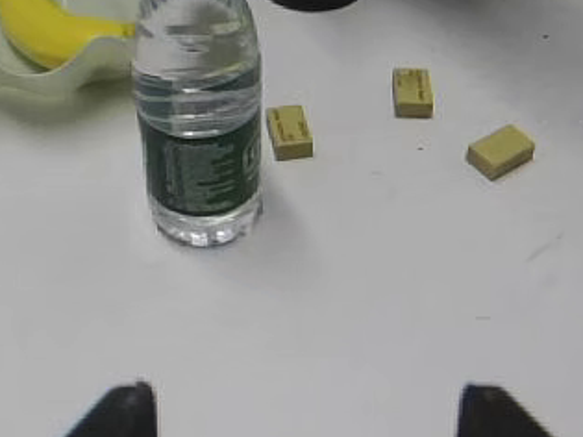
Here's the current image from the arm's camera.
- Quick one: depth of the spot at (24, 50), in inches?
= 21.1
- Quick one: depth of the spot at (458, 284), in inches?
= 17.5
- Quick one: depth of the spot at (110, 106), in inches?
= 20.8
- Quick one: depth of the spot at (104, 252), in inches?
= 17.8
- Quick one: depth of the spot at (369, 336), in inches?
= 16.6
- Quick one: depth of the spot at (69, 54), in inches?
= 20.2
